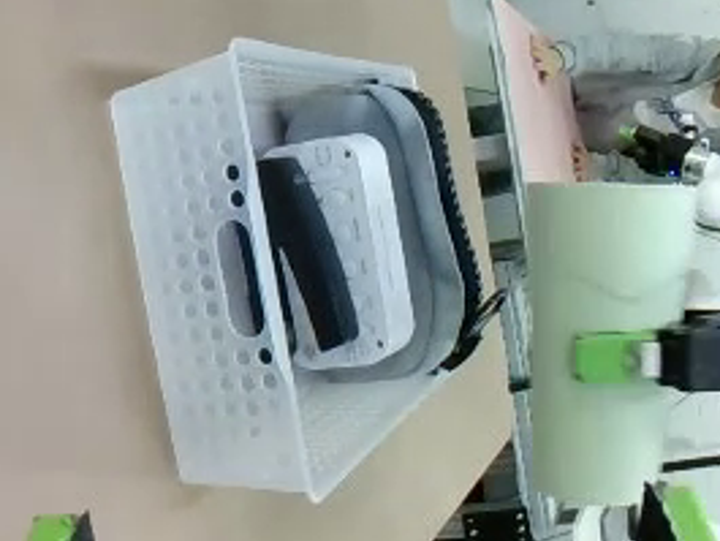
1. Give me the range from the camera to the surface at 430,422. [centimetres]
88.4 centimetres.
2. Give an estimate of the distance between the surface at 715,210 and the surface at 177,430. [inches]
66.8 inches.
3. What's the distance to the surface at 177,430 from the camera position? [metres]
0.478 metres.
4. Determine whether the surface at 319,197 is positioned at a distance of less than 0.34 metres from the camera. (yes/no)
No.
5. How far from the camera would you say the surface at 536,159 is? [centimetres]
201.9 centimetres.
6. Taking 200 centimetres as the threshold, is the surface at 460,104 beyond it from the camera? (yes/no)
No.
